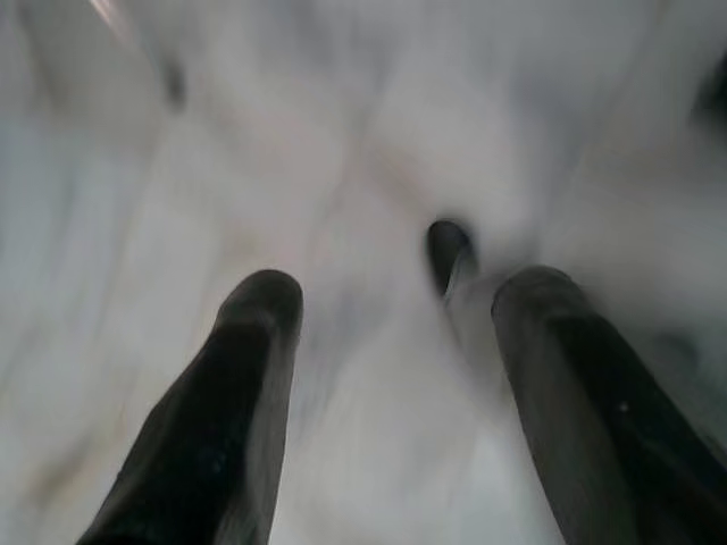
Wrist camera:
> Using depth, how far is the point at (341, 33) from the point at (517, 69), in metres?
0.238 metres
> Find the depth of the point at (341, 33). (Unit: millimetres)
611 millimetres
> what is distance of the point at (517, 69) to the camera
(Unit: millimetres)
589 millimetres
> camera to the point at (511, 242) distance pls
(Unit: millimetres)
604 millimetres
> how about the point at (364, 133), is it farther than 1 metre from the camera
no
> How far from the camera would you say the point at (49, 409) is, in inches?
29.5 inches
